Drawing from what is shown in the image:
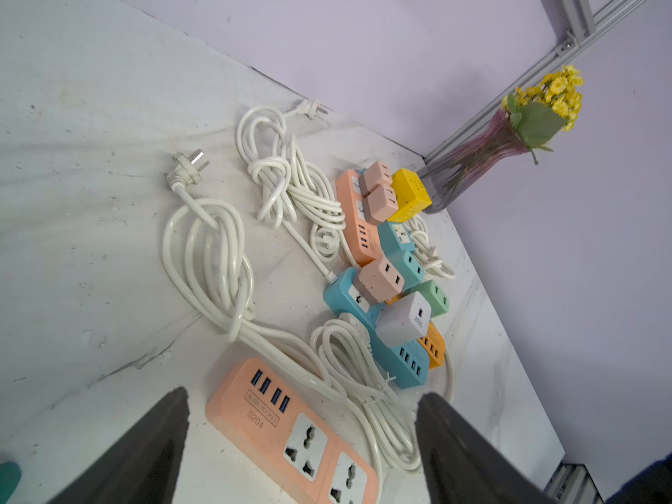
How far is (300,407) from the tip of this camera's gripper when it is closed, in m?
0.17

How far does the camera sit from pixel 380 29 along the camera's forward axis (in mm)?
495

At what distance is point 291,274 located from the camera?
33.7 cm

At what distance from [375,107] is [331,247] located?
16.14 inches

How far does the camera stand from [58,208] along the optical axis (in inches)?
8.04

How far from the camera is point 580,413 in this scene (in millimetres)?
621

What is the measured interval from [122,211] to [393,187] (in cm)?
37.2

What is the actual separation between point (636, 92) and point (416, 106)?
397mm

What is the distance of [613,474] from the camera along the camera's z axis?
58.8cm

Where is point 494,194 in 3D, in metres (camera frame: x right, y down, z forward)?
(0.394, -0.136, 0.757)

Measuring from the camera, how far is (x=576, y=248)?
644 millimetres

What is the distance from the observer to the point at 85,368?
17.8cm

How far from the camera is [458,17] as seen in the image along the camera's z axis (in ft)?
1.73

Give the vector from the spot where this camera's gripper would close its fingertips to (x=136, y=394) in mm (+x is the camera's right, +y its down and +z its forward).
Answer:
(-135, 47, 96)

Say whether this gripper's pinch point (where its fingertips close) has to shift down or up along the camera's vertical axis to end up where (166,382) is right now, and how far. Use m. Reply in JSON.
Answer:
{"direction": "down", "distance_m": 0.045}

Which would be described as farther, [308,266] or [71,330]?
[308,266]

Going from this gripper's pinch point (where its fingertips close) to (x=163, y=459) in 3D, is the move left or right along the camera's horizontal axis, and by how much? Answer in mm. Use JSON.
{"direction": "left", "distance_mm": 40}

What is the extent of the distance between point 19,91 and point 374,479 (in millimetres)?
455

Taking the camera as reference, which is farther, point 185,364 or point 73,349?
point 185,364

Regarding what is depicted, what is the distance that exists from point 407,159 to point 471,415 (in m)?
0.57

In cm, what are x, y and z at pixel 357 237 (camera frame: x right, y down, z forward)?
(2.7, -1.9, 40.9)

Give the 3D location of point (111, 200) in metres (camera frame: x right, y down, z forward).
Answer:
(-0.203, -0.044, 0.234)

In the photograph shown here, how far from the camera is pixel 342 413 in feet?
0.99

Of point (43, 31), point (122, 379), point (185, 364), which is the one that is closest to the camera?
point (122, 379)

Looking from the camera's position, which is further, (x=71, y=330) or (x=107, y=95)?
(x=107, y=95)

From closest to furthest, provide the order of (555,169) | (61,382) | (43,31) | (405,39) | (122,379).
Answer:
(61,382) < (122,379) < (43,31) < (405,39) < (555,169)

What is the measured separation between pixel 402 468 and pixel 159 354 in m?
0.27
